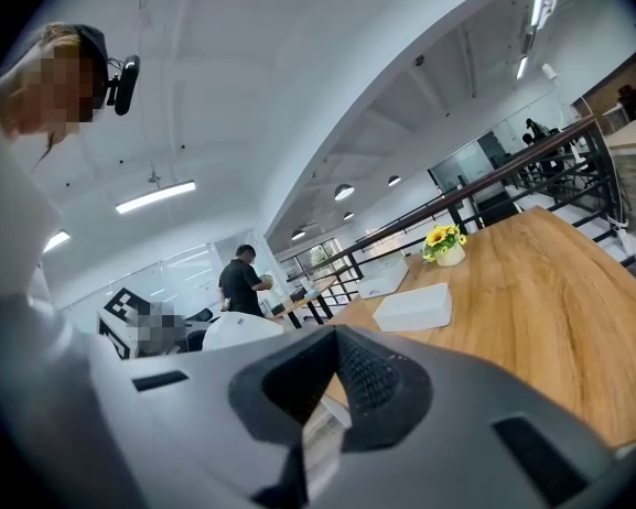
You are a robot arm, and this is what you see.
Q: Tell me which of pixel (407, 96) and pixel (187, 186) sits nearer to the lens. Reply in plain English.
A: Of pixel (407, 96) and pixel (187, 186), the one in front from the camera's view is pixel (187, 186).
Q: Which is nearer in depth, pixel (297, 175) or pixel (351, 141)? Reply in plain English.
A: Between pixel (297, 175) and pixel (351, 141), the one closer to the camera is pixel (297, 175).
Q: What distance is there between pixel (287, 234) and pixel (407, 96) in metres? Reply in plain English.
A: The actual distance between pixel (287, 234) and pixel (407, 96) is close to 5.73 m.
Q: Distance from camera to pixel (336, 158): does it exceed 3 m? (yes/no)
A: yes
Q: How far is pixel (351, 141) from pixel (336, 158) in metres? Reply in plain English.
A: The vector from pixel (351, 141) to pixel (336, 158) has a length of 0.63 m.
Q: depth from camera for pixel (287, 234)
Measure in metres. Reply in plain English.
A: The range from the camera to pixel (287, 234) is 6.17 m.
Q: What depth would a depth sensor at the camera report for pixel (320, 191) in metres? Reply in plain English.
A: The depth at pixel (320, 191) is 5.49 m.
